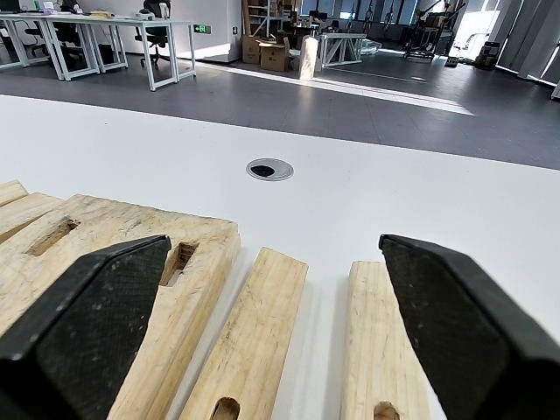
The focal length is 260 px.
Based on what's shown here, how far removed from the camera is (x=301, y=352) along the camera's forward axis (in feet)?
0.512

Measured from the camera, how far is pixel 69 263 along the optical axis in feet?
0.526

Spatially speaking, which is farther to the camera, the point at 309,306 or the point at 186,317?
the point at 309,306

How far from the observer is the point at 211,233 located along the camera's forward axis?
191 millimetres

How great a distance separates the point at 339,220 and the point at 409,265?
7.13 inches

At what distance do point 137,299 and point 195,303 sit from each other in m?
0.071

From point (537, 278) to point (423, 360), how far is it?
0.734 feet

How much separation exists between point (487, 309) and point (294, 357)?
0.122 meters

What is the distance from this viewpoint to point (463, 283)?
0.059m

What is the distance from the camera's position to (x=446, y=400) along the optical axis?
6.2 cm

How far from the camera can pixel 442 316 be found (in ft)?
0.211

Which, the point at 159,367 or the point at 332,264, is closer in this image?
the point at 159,367

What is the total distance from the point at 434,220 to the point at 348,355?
7.68 inches

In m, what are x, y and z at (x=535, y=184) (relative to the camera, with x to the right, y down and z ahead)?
(0.336, -0.055, 0.344)

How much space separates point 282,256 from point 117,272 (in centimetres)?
12.4

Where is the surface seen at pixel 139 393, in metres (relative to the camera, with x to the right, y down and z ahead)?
(-0.057, 0.069, 0.110)

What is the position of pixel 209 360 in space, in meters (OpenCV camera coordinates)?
(-0.033, 0.064, 0.128)

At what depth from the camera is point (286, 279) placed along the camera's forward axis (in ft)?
0.557

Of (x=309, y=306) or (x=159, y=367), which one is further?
(x=309, y=306)

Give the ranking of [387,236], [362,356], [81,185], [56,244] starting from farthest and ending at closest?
[81,185] → [56,244] → [362,356] → [387,236]

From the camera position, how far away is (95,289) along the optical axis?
6.2 cm

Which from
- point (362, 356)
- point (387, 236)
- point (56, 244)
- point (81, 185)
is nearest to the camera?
point (387, 236)

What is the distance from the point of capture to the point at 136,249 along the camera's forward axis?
0.255 feet
